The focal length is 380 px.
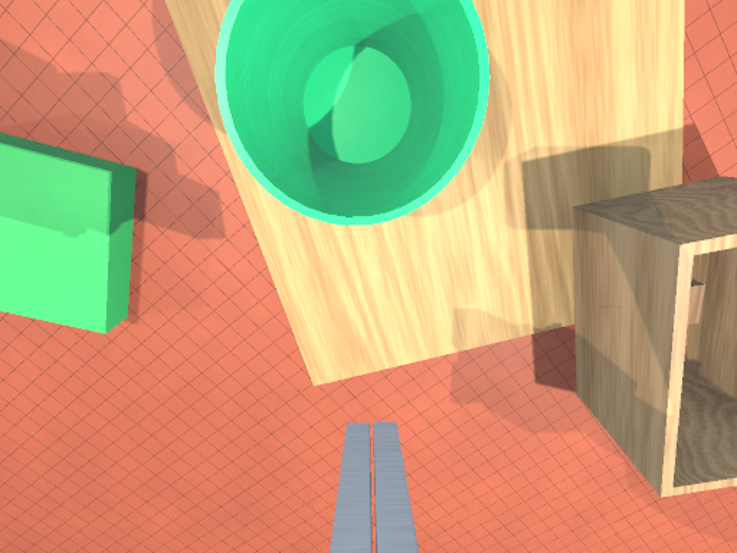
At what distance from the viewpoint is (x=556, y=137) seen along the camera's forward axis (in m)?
0.198

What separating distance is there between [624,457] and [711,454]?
0.095 meters

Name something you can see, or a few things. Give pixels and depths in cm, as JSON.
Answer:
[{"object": "bin", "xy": [648, 330], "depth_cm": 16.5}, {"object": "box", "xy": [65, 235], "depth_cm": 19.1}, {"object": "cup", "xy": [353, 101], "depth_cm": 18.7}]

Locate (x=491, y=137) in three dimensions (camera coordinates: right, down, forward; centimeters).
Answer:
(6.3, -7.1, 19.7)

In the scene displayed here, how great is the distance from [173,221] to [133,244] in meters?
0.028

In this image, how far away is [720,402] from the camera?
0.217 m

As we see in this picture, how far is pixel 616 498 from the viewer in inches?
11.36

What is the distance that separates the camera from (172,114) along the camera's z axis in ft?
0.634

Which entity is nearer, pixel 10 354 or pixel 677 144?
pixel 677 144

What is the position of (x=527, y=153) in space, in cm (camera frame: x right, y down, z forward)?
(8.3, -6.4, 20.0)

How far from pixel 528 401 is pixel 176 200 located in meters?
0.249

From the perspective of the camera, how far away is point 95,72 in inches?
7.34

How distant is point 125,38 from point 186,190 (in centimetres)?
7.3

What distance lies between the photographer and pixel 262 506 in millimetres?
287

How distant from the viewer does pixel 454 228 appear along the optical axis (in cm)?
21.4

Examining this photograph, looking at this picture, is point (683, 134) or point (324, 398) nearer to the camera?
point (683, 134)

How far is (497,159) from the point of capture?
201 mm

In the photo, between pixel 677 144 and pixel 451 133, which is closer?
pixel 451 133
